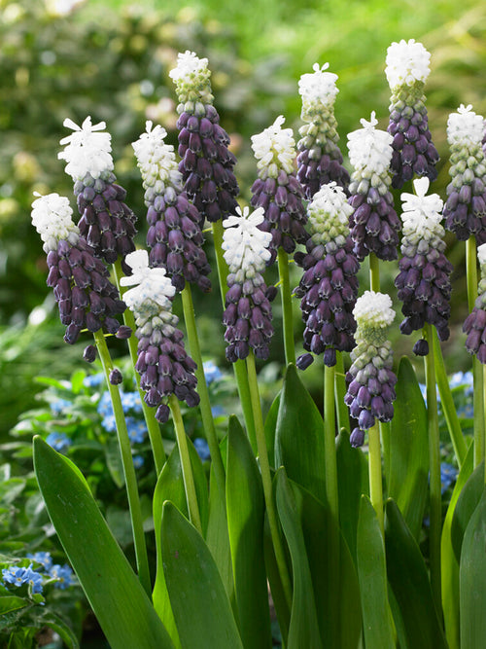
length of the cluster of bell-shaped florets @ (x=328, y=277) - 6 cm
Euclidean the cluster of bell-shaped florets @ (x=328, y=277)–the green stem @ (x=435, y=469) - 9 cm
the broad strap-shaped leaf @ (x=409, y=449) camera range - 44 cm
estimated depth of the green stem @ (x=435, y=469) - 42 cm
